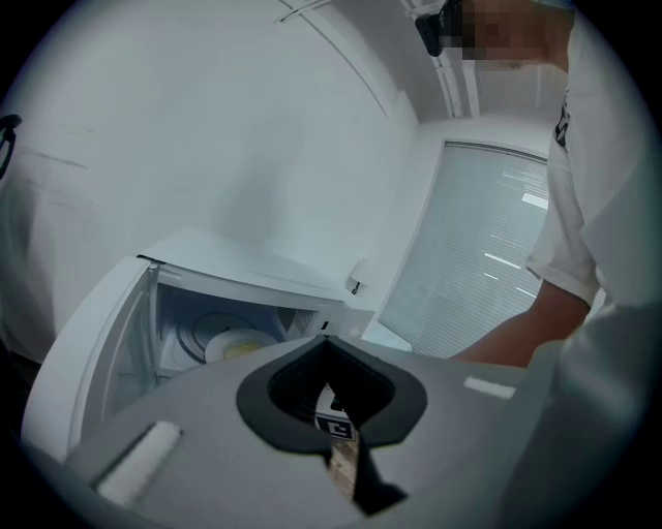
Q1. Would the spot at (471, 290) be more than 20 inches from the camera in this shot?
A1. Yep

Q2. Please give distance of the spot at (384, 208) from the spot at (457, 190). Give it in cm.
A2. 58.4 centimeters

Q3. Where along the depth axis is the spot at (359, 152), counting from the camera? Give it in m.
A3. 0.819 meters

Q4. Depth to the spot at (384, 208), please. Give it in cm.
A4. 114.7 centimeters

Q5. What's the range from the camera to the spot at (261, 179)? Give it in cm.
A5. 56.2 centimeters

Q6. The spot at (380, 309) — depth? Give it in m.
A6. 1.116 meters

